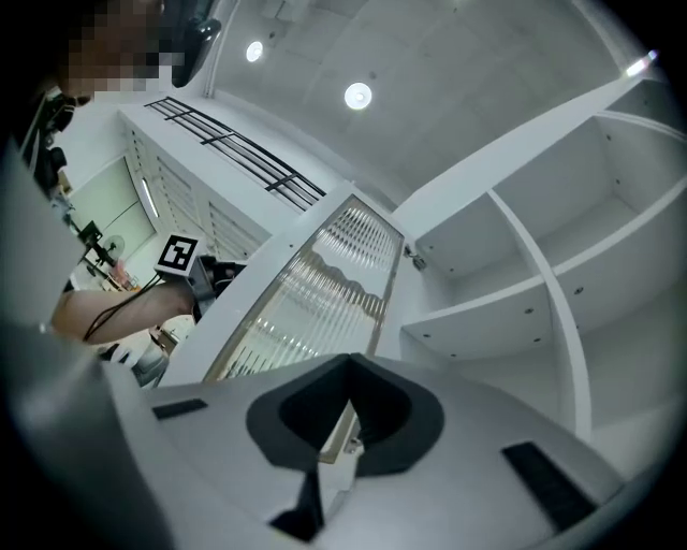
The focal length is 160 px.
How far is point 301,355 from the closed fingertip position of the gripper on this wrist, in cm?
13.5

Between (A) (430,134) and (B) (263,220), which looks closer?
(B) (263,220)

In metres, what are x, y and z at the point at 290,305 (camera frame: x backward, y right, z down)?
(-0.233, -0.087, 0.048)

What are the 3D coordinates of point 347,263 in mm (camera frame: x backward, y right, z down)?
(-325, -3, -20)

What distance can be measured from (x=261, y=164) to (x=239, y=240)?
1.239 metres

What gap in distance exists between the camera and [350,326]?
27.0 centimetres

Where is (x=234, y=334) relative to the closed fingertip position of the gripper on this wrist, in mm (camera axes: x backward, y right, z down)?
(-70, -140, 25)

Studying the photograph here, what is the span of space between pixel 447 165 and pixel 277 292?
4.913 m

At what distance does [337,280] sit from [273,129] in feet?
15.402

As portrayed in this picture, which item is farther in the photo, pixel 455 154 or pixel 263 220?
pixel 455 154

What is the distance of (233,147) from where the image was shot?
191.8cm

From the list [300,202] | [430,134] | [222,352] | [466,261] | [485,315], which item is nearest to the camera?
[222,352]

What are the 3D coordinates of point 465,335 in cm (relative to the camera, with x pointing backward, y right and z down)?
(-26.3, 22.5, 12.0)

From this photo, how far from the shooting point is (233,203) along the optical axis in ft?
4.677

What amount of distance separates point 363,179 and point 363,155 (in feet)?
3.039

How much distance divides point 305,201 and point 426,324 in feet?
7.955

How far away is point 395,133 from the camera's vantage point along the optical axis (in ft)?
10.374

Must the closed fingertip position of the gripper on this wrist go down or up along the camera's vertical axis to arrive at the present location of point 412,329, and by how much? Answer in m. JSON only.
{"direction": "down", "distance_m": 0.062}

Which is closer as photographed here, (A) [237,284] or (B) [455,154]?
(A) [237,284]

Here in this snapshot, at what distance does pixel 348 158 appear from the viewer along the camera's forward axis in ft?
10.629

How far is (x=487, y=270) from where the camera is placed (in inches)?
17.71

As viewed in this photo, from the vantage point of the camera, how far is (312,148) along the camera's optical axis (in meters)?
3.133

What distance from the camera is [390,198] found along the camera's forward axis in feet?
11.245

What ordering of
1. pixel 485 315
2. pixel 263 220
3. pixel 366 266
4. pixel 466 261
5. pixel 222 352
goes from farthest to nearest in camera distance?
pixel 263 220
pixel 466 261
pixel 366 266
pixel 485 315
pixel 222 352

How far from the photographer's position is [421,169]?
11.904 ft

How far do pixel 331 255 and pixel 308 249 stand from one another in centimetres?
4.6

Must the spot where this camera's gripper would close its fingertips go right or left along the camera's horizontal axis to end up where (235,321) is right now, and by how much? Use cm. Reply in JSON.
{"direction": "left", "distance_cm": 14.2}
